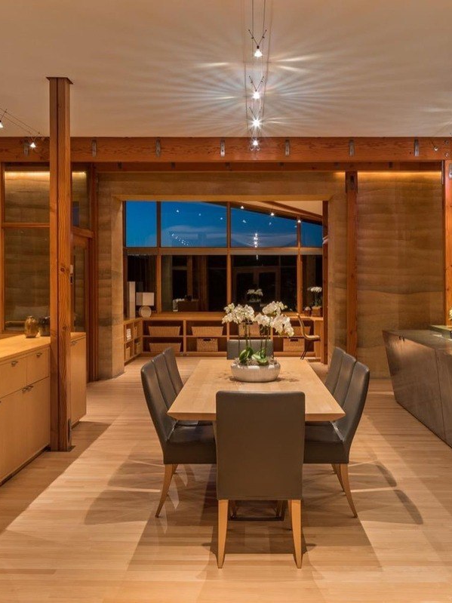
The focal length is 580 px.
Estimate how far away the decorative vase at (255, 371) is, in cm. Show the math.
Endpoints: (230, 371), (280, 371)
Real span ≈ 33.0 cm
Apparent span = 280 − 230 = 50 px
Depth = focal length × real span ÷ apparent span = 580 × 33.0 ÷ 50 = 382.8 cm
